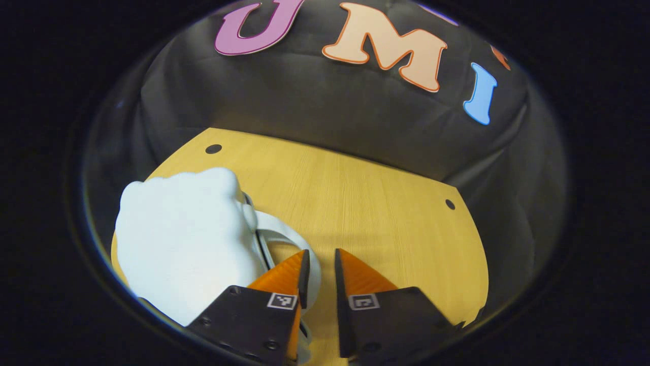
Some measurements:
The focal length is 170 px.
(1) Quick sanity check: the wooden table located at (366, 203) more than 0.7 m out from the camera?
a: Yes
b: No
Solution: b: No
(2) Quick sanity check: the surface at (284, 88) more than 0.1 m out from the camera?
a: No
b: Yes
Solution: b: Yes
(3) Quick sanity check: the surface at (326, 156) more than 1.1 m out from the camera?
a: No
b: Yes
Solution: a: No
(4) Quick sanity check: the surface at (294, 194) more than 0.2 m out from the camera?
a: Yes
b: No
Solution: a: Yes
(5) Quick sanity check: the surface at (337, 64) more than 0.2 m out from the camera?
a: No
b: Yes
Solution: b: Yes
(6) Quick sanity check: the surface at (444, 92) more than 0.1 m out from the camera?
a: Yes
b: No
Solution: a: Yes
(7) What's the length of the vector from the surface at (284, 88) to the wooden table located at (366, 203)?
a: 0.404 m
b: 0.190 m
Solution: a: 0.404 m
